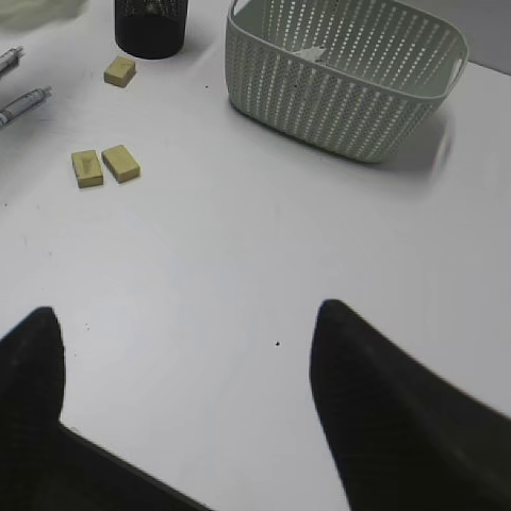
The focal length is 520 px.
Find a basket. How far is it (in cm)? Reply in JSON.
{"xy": [344, 75], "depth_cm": 42.8}
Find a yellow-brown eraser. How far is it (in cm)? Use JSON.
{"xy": [119, 160], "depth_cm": 45.7}
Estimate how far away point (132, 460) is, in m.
0.319
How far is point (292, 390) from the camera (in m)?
0.355
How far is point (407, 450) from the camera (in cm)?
7.7
